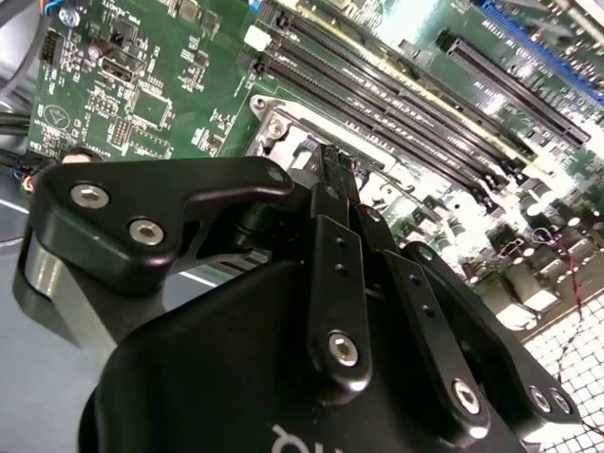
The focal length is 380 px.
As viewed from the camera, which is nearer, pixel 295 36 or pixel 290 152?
pixel 295 36

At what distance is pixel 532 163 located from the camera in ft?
0.572

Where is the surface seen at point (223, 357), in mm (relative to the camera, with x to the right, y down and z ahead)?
(-13, 22, 63)

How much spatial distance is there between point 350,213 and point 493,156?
0.355ft

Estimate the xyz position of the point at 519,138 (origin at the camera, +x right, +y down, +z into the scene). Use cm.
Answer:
(11.1, -4.5, 19.0)

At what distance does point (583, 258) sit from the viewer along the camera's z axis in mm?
222

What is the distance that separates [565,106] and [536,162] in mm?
34

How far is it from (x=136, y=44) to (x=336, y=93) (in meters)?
0.093

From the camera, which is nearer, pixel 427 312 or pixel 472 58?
pixel 427 312

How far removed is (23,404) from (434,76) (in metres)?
0.375

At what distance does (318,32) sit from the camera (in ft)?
0.523

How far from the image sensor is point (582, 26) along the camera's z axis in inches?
3.90

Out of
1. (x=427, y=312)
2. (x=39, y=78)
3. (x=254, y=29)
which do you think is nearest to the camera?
(x=427, y=312)

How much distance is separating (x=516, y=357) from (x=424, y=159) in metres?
0.123

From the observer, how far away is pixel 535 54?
166mm

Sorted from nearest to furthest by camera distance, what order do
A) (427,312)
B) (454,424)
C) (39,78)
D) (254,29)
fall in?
1. (454,424)
2. (427,312)
3. (254,29)
4. (39,78)

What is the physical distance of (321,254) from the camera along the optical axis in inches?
3.50

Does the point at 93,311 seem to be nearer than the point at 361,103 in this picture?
Yes

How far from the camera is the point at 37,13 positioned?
17.0 cm

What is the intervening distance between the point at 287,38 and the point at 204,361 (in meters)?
0.143

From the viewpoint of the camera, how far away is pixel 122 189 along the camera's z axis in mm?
79

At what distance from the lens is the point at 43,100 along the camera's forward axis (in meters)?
0.180

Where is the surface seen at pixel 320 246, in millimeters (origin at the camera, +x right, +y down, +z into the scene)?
(5, 5, 92)
